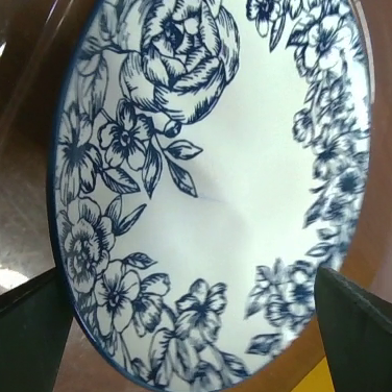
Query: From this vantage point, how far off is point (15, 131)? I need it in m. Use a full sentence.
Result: The image puts point (15, 131) at a depth of 0.179 m.
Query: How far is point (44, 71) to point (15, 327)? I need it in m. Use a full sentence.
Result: The 3D distance between point (44, 71) and point (15, 327) comes to 0.114 m.
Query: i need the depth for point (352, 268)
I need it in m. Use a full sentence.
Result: The z-distance from the camera to point (352, 268) is 0.329 m.
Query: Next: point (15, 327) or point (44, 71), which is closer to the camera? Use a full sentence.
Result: Point (15, 327) and point (44, 71) differ in depth, and the closer of them is point (15, 327).
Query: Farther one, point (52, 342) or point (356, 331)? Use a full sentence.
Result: Out of point (52, 342) and point (356, 331), the one further from the camera is point (52, 342).
